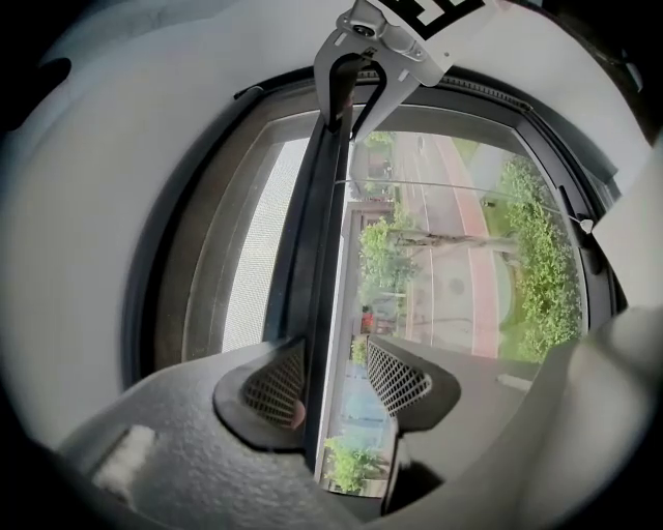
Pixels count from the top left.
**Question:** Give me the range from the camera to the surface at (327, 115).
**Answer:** 5.5 inches.

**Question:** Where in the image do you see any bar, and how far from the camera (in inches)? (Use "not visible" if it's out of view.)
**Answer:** (318, 238), 4.5 inches

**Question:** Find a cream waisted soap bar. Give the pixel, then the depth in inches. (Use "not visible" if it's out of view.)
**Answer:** not visible

